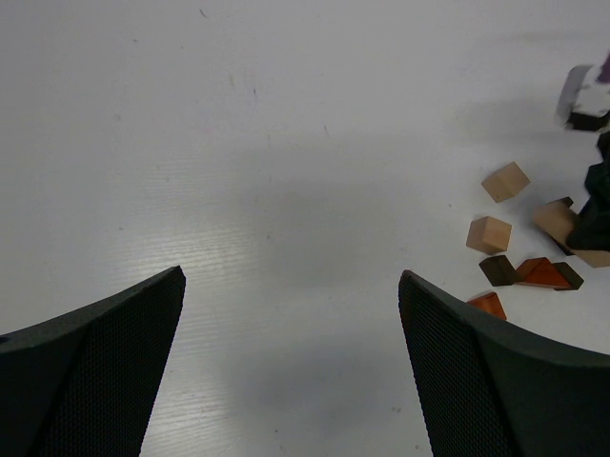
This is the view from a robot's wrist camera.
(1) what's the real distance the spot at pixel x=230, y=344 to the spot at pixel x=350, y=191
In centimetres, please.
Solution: 19.7 centimetres.
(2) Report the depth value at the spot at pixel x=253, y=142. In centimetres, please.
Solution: 39.3 centimetres.
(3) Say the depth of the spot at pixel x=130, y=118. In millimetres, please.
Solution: 377 millimetres.
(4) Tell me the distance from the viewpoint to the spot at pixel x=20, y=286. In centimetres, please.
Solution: 33.3 centimetres.
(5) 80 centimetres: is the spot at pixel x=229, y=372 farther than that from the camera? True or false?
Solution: False.
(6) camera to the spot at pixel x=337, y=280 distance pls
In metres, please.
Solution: 0.379 metres.
